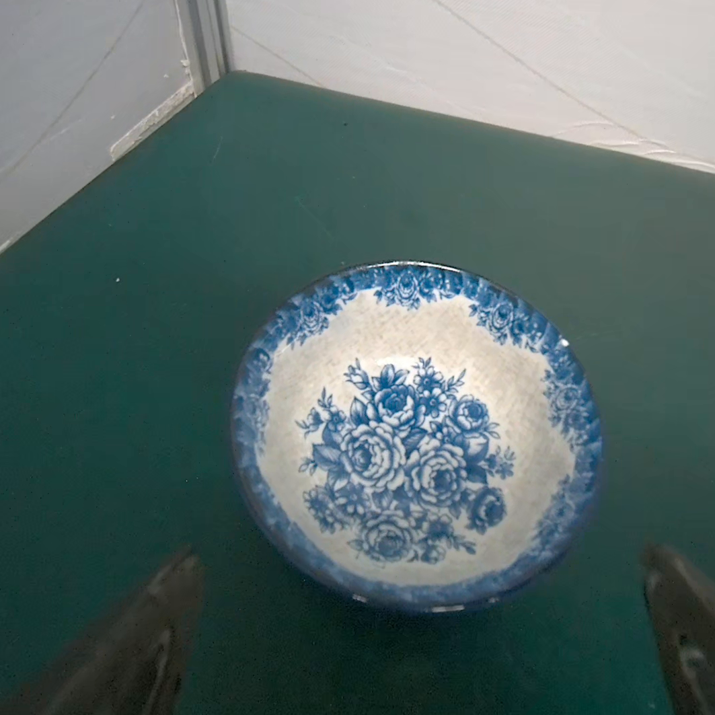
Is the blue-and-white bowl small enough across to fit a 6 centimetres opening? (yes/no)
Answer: no
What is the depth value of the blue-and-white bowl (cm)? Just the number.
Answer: 18.5
